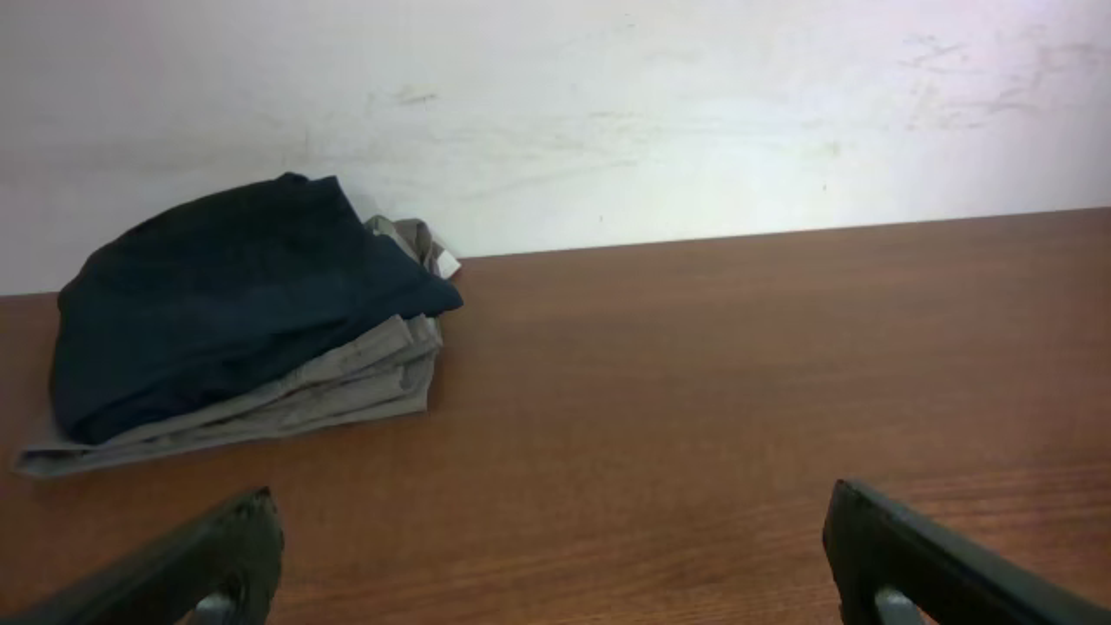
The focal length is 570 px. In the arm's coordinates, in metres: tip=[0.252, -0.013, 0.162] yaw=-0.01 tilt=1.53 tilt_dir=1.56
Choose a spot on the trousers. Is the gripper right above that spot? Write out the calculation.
Trousers: pixel (313, 391)
Spot straight below the gripper: below the image
Gap right in the image: about -0.171 m
Gap up in the image: about 0.244 m
Image right, in the arm's axes = (cos(yaw), sin(yaw)) = (cos(-0.01), sin(-0.01)) = (1.000, -0.010)
Image up, in the arm's axes = (-sin(yaw), cos(yaw)) = (0.010, 1.000)
Move = gap right * image right + gap up * image up = -0.171 * (1.000, -0.010) + 0.244 * (0.010, 1.000) = (-0.169, 0.246) m
Target = tip + move = (0.252, -0.013) + (-0.169, 0.246) = (0.083, 0.233) m
Length of the move = sqrt((-0.169)^2 + 0.246^2) = 0.298 m
Lined up (within 0.02 m)? 0.298 >= 0.02, so no
